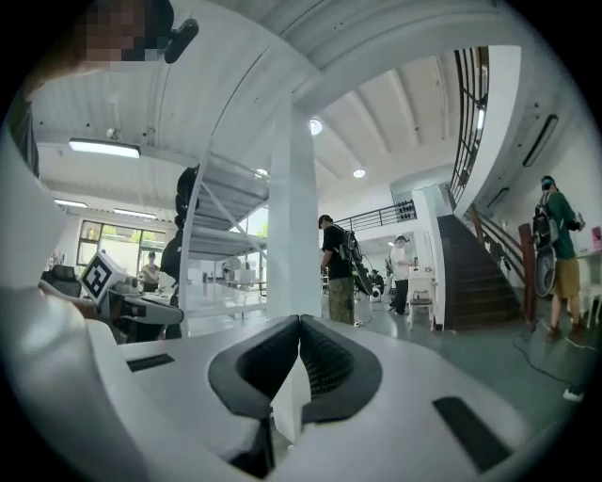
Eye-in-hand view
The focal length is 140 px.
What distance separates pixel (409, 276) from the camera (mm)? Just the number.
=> 2035
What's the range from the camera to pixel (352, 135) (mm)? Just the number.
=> 4369
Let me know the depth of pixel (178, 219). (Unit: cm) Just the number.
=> 101.6
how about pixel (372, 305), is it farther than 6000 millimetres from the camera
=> No
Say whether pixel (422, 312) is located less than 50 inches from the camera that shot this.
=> No
